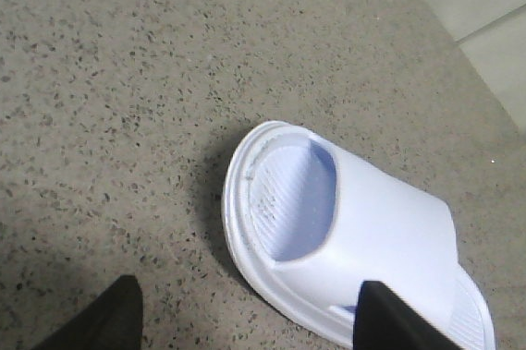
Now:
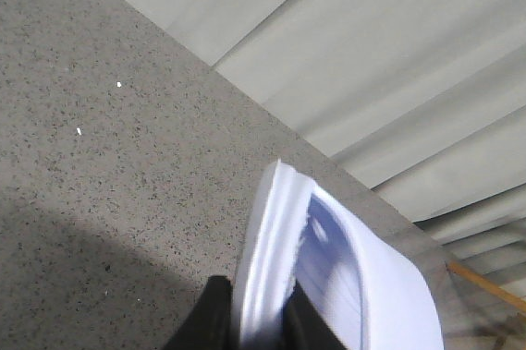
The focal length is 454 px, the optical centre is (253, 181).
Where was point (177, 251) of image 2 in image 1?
hidden
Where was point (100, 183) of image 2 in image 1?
[364, 138]
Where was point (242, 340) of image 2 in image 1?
moved
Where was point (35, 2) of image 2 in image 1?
out of view
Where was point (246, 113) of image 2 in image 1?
[485, 101]
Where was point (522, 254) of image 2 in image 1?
out of view
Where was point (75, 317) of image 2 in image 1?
hidden
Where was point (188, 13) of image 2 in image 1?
out of view
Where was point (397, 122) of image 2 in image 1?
out of view
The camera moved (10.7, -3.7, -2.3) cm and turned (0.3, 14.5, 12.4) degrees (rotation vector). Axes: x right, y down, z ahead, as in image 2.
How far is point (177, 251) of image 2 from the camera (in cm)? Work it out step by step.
Same point in image 1: hidden, so can't triangulate
Depth ≈ 38.6 cm
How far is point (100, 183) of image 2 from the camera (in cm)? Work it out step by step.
Same point in image 1: (364, 138)
Lens distortion: small
Without the rotation = (364, 138) rotated by (-0.3, -14.5, -12.4) degrees = (237, 131)
Shift in x = 237 - 100 = 137 px
Pixels from centre = 237 - 253 = -16 px
Depth = (focal length × move right - pixels from centre × move ahead) / shift = (454 × 10.7 - (-16) × (-2.3)) / 137 = (4857.8 - 36.8) / 137 = 4821 / 137 = 35.2 cm
